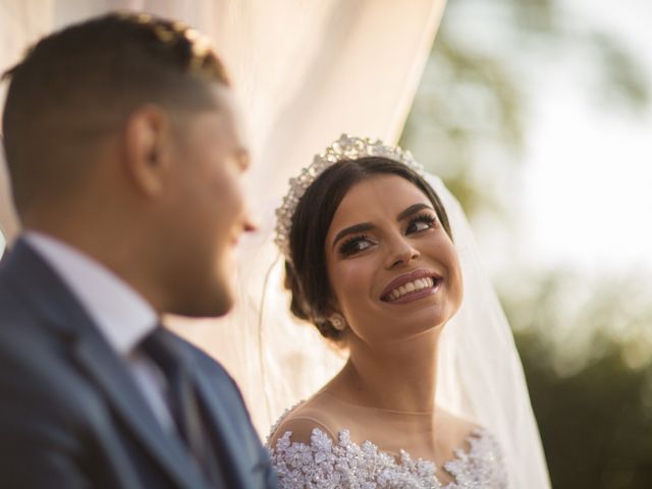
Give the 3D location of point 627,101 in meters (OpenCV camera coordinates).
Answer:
(2.59, -1.23, 7.26)

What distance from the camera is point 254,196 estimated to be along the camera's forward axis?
8.32 ft

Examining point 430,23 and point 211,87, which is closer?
point 211,87

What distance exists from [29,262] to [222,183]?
0.94ft

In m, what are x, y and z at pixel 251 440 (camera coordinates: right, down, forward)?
(-0.12, 0.32, 1.39)

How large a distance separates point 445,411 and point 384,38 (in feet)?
3.88

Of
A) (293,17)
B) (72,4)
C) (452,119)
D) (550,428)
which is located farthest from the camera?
(452,119)

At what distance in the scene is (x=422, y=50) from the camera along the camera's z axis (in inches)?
103

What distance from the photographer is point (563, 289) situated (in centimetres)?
636

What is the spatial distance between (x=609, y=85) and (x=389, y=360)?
18.8 ft

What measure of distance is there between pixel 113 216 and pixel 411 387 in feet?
4.94

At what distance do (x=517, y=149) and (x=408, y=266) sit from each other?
553 cm

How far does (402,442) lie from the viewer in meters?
2.40

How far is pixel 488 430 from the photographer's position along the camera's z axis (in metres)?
2.72

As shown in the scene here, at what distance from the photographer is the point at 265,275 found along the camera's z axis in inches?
106

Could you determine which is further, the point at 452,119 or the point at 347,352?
the point at 452,119

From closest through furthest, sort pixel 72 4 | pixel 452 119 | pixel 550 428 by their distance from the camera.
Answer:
1. pixel 72 4
2. pixel 550 428
3. pixel 452 119

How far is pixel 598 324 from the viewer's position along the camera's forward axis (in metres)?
6.38

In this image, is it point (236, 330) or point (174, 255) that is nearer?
point (174, 255)

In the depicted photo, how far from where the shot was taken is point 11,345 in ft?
3.32

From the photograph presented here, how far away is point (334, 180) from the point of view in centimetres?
246

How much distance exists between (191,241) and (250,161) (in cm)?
19

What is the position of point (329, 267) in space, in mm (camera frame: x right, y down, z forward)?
(10, 67, 2449)
